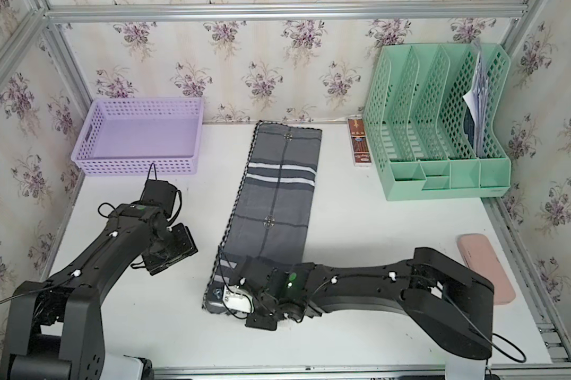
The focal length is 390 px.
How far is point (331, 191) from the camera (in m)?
1.063
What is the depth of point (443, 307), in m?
0.466
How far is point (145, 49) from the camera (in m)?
1.072
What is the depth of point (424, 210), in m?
1.028
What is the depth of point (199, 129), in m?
1.112
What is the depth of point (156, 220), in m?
0.648
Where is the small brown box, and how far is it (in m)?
(362, 154), 1.144 m
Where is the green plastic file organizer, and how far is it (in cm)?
(437, 118), 109.0 cm
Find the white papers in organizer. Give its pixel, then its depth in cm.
(475, 101), 93.8 cm
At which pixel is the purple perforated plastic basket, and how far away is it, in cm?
(130, 132), 123.5 cm
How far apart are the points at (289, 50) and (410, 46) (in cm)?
33.0
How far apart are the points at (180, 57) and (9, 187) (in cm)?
53.3
